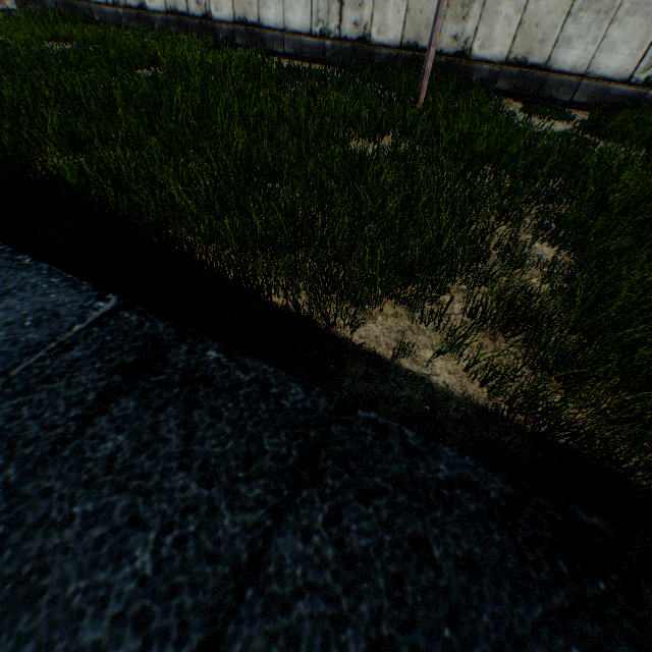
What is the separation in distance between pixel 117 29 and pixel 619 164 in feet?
64.5

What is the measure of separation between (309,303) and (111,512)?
7.94 feet

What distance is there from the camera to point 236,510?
183 centimetres

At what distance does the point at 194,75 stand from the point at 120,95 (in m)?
2.96

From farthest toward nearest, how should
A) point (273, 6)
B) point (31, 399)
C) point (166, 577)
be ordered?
point (273, 6) → point (31, 399) → point (166, 577)

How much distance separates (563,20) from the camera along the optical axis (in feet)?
32.2

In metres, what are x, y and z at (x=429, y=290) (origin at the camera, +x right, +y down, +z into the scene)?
(1.33, -0.45, 4.20)

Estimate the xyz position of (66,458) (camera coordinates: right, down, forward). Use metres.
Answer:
(-1.56, 0.80, 1.96)

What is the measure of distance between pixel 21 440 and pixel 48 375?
486 millimetres

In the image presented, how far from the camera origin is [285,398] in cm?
231

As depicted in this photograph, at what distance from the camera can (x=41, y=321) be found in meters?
2.66

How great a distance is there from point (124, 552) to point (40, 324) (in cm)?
199

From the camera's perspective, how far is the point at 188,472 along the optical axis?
1.95m

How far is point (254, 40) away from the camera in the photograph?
13.8m

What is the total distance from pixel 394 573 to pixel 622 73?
592 inches

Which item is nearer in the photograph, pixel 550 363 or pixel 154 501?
pixel 154 501

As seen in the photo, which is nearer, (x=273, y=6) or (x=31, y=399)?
(x=31, y=399)

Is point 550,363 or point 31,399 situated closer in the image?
point 31,399

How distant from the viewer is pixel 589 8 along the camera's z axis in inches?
372

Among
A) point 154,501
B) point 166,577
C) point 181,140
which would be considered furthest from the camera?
point 181,140

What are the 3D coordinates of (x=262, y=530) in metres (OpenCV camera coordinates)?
(-0.35, 1.11, 1.77)

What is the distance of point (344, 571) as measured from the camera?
5.49ft

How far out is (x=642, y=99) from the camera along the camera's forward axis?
33.2ft
